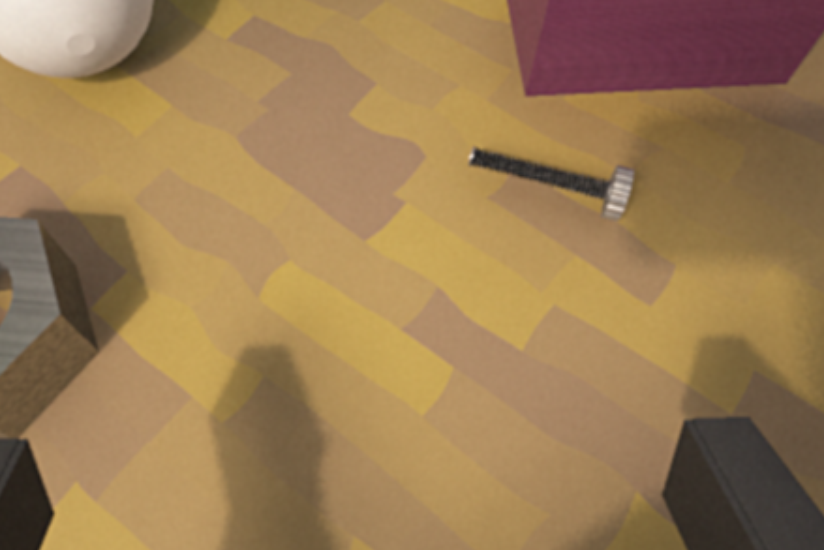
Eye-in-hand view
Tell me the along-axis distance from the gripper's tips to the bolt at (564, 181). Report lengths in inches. 3.0 in
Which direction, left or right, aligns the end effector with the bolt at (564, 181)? right
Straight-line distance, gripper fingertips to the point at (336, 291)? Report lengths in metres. 0.064 m
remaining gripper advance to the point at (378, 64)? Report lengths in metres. 0.118 m
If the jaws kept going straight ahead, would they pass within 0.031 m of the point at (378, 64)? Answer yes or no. yes
